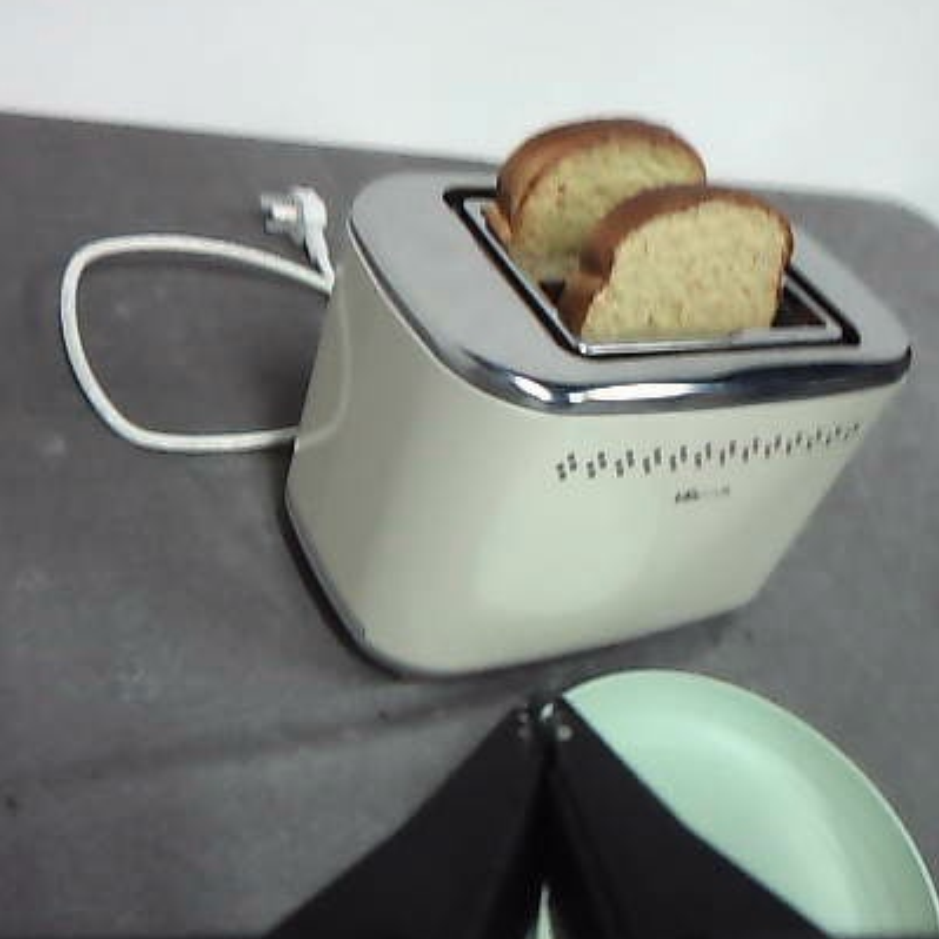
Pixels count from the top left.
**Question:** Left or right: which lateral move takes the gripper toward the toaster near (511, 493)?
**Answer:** Left

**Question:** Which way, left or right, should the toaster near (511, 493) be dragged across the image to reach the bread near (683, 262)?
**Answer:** Right

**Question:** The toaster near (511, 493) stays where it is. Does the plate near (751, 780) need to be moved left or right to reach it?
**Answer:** Left

